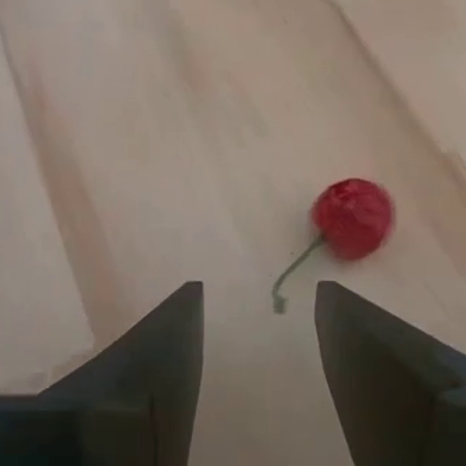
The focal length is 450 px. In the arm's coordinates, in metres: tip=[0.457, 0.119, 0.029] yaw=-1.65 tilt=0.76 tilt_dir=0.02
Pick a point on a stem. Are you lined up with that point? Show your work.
Stem: at (301, 260)
Going straight down, the gripper lands at: (267, 322)
Error right in the image ~ 0.012 m
Error up in the image ~ 0.020 m
Image right, in the arm's axes = (cos(yaw), sin(yaw)) = (cos(-1.65), sin(-1.65)) = (-0.079, -0.997)
Image up, in the arm's axes = (-sin(yaw), cos(yaw)) = (0.997, -0.079)
Move = error right * image right + error up * image up = 0.012 * (-0.079, -0.997) + 0.020 * (0.997, -0.079) = (0.019, -0.014) m
Target = tip + move = (0.457, 0.119) + (0.019, -0.014) = (0.476, 0.105) m
Length of the move = sqrt(0.019**2 + (-0.014)**2) = 0.024 m
Lined up (within 0.02 m)? 0.024 >= 0.02, so no
